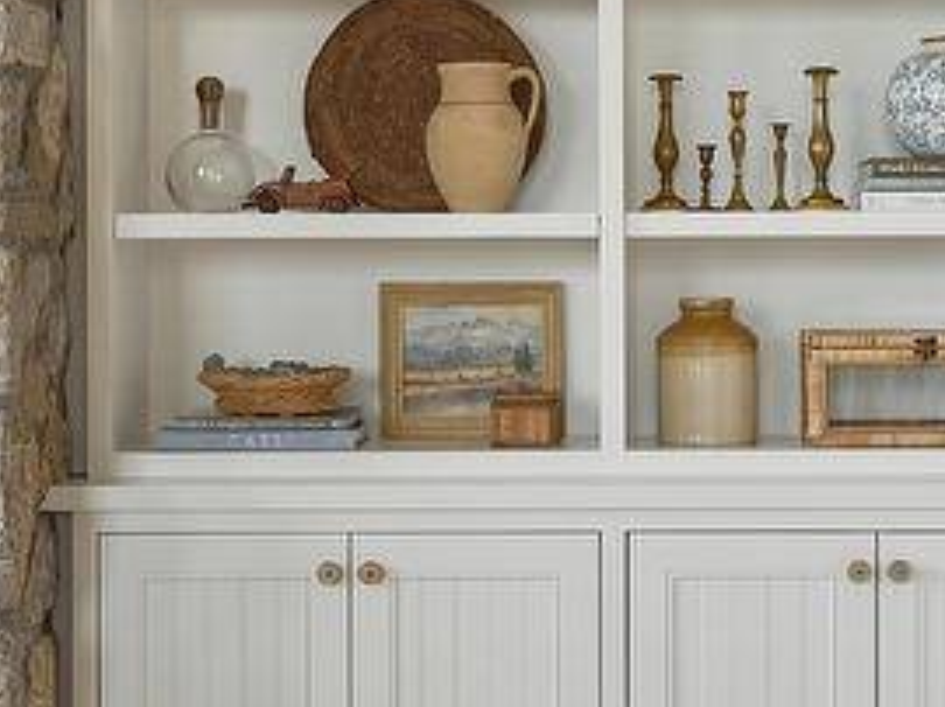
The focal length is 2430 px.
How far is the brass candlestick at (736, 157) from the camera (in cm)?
379.1
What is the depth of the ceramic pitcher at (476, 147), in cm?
368.2
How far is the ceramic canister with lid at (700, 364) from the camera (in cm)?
365.6
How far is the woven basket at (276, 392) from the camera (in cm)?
363.3
